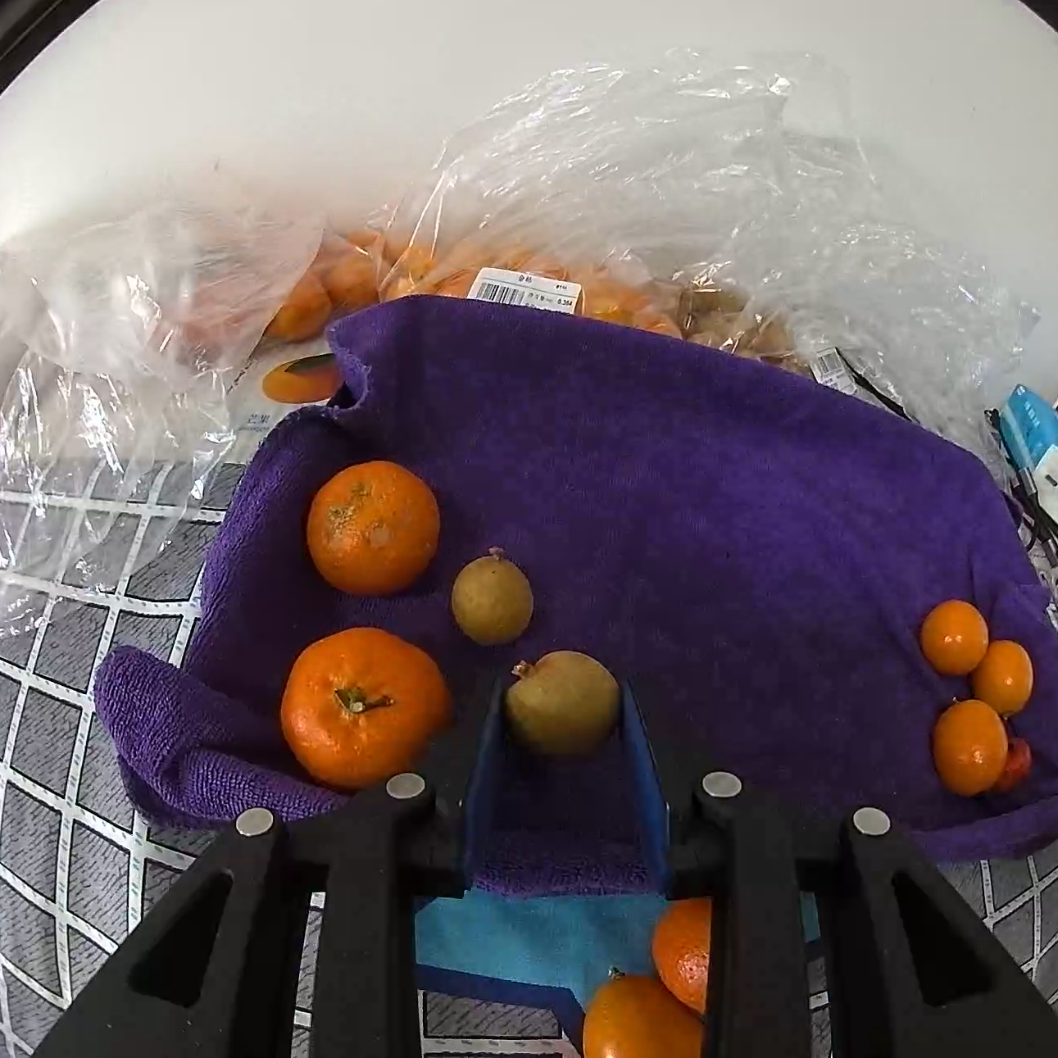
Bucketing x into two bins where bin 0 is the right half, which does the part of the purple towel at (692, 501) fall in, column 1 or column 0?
Column 0.
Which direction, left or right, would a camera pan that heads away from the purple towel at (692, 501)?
Left.
